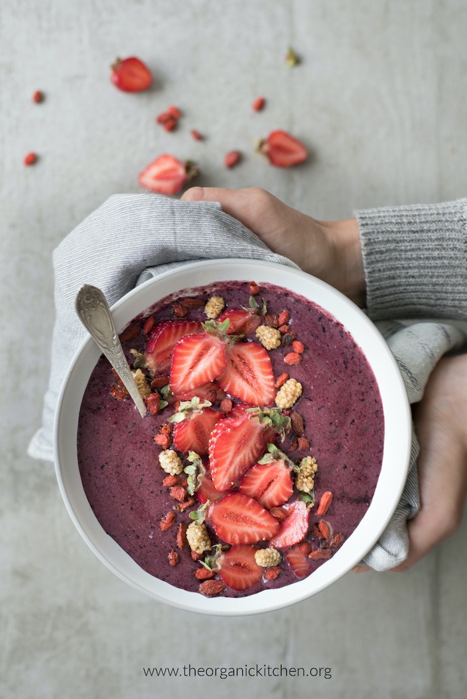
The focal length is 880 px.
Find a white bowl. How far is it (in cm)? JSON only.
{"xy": [390, 444], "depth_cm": 40.8}
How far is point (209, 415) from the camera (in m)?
0.413
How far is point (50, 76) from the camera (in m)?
0.532
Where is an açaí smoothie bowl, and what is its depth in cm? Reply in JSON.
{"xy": [233, 438], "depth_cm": 40.6}
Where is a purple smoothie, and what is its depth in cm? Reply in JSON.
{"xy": [319, 404], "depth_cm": 41.0}
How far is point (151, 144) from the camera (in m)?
0.535
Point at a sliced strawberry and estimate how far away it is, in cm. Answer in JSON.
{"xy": [235, 448], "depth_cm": 40.8}
